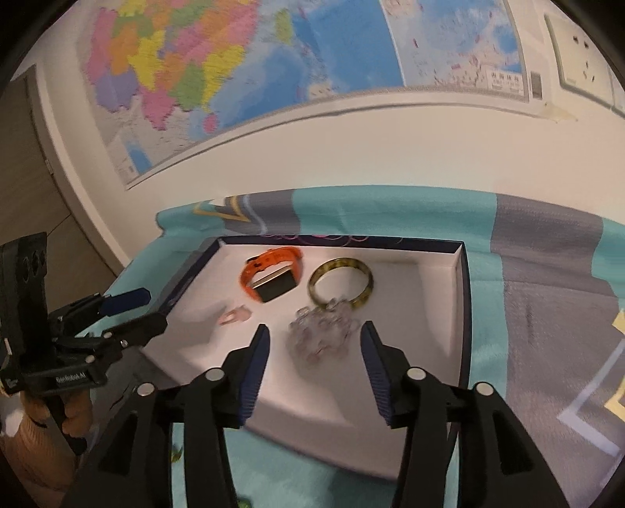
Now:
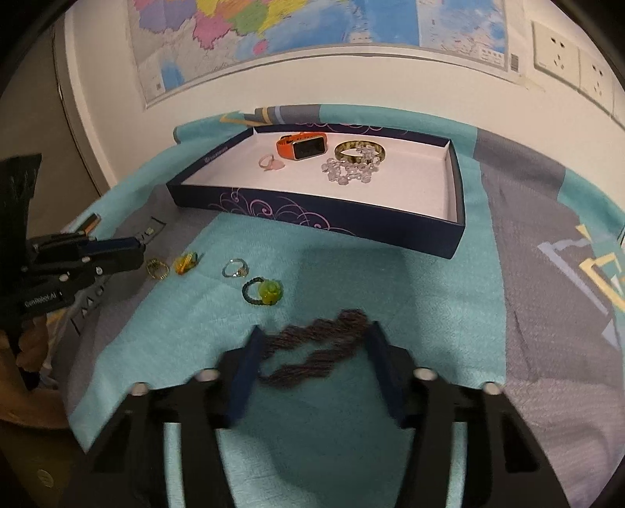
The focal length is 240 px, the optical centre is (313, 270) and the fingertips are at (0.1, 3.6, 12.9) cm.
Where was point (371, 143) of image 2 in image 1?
[356, 263]
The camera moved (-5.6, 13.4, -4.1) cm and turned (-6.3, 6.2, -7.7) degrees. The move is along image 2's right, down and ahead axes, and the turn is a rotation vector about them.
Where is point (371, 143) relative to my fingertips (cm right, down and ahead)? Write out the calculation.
Same point in image 1: (356, 263)
Lens distortion: too large to triangulate
Estimated depth ≈ 27.2 cm
Right of the camera ≈ 7.4 cm
Down from the camera ≈ -16.3 cm
Offset = (right, down, depth) − fingertips = (7.4, -16.3, 27.2) − (0.1, 3.6, 12.9) = (7.3, -19.9, 14.3) cm
Between the fingers? no
